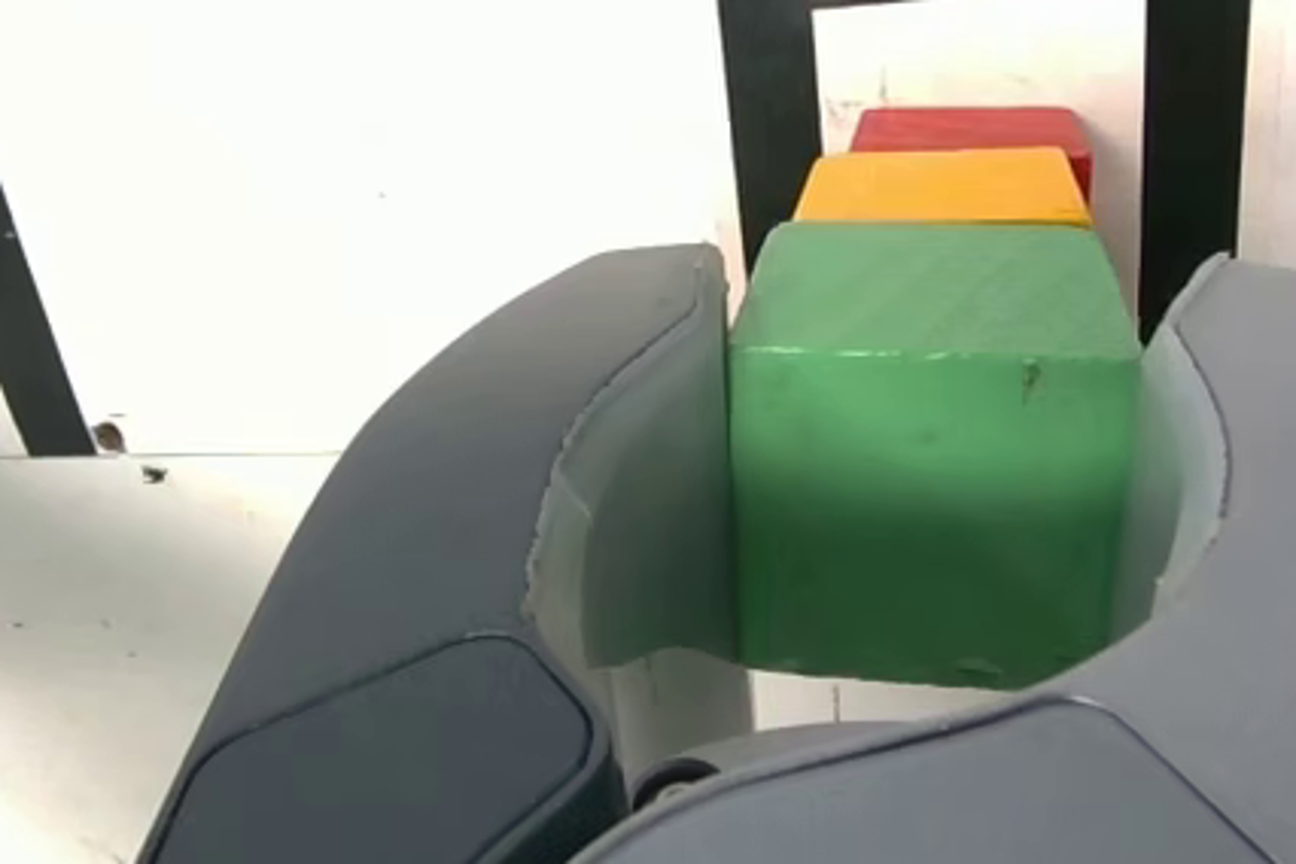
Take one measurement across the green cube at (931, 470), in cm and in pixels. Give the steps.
True size ~ 5.0 cm
Opposite edges: (928, 681), (936, 225)
Size in the image = sqrt((936 - 928)**2 + (681 - 225)**2) = 456 px
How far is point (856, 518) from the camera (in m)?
0.115
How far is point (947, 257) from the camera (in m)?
0.129
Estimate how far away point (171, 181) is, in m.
0.262
